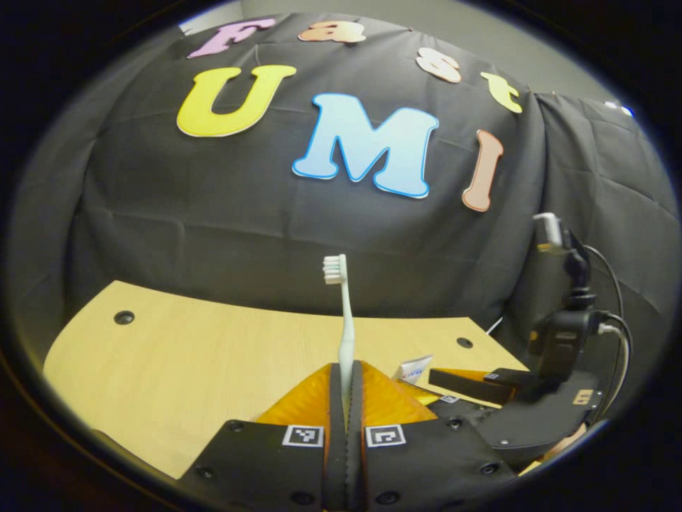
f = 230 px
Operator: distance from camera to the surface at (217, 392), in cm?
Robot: 28.6 centimetres.
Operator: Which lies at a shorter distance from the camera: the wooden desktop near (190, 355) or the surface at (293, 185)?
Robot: The wooden desktop near (190, 355).
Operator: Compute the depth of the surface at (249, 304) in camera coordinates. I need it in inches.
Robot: 28.5 inches.
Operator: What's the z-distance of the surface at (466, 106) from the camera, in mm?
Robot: 610 millimetres.
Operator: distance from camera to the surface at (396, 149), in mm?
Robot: 648 millimetres.
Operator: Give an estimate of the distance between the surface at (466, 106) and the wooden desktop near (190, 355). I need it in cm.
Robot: 124.9 centimetres.
